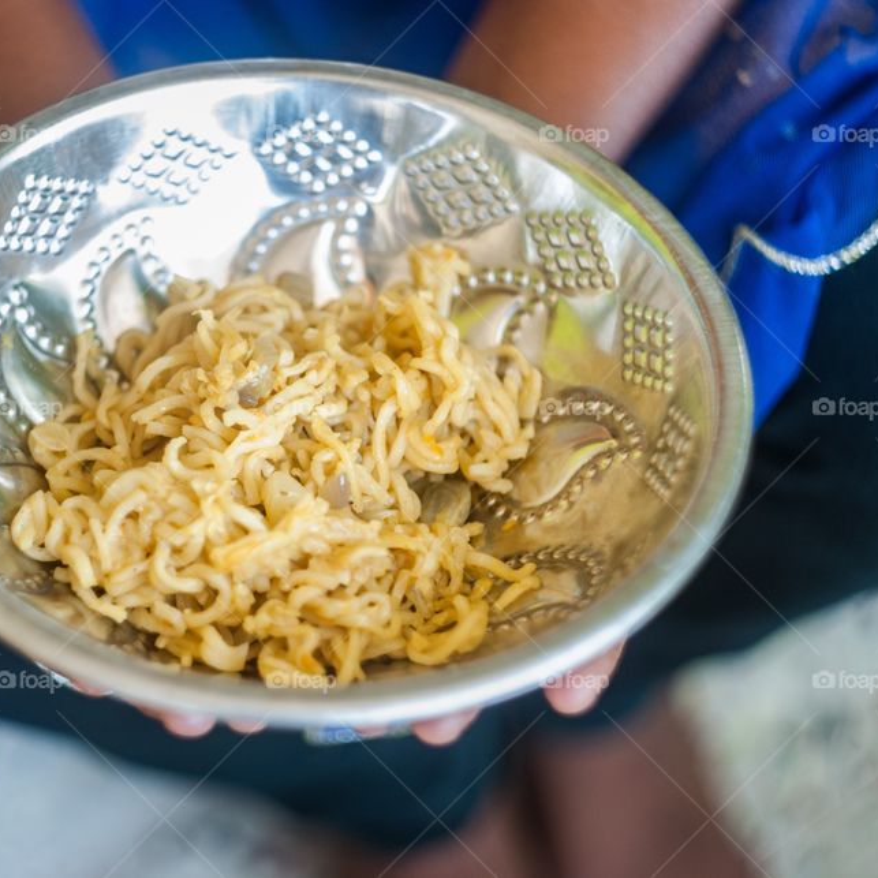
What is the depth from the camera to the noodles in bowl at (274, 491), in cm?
48.8
